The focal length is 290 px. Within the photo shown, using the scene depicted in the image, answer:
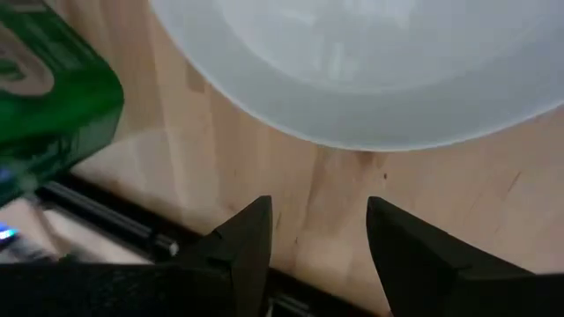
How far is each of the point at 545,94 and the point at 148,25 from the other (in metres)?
0.238

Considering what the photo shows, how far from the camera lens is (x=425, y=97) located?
0.503ft

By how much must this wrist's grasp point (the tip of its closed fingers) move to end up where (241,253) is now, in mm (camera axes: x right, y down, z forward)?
(-20, 2, -46)

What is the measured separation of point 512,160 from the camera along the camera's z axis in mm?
152

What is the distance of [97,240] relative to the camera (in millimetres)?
423

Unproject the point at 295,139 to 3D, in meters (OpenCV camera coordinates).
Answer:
(0.008, -0.015, 0.203)

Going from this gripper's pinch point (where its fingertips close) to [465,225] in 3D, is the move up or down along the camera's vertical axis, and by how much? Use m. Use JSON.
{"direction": "down", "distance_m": 0.023}

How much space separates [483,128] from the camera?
0.442 ft

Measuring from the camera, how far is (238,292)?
0.204 ft

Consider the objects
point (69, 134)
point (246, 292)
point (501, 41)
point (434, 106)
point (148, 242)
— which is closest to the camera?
point (246, 292)

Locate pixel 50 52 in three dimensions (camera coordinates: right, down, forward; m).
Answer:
(-0.174, -0.081, 0.210)

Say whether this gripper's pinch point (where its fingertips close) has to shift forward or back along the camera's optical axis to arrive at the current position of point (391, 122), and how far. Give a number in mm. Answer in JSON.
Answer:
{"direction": "forward", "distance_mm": 48}

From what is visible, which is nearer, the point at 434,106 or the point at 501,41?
the point at 501,41

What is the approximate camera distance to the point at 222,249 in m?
0.064

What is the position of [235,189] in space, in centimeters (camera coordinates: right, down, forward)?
(-4.4, 2.6, 25.8)

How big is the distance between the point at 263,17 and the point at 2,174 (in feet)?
0.665

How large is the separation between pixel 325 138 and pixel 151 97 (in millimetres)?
164

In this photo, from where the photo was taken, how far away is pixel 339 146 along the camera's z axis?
0.155m

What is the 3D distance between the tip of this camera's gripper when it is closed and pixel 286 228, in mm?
154

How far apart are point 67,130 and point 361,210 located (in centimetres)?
23.2

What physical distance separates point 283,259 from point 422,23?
0.231m

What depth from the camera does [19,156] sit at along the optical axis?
0.634ft

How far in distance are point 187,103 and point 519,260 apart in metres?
0.258

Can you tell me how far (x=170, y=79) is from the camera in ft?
0.726

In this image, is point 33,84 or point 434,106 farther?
point 33,84

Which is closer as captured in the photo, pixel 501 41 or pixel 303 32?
pixel 501 41

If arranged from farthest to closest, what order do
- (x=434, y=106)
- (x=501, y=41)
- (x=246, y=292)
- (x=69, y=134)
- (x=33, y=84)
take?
(x=69, y=134), (x=33, y=84), (x=434, y=106), (x=501, y=41), (x=246, y=292)
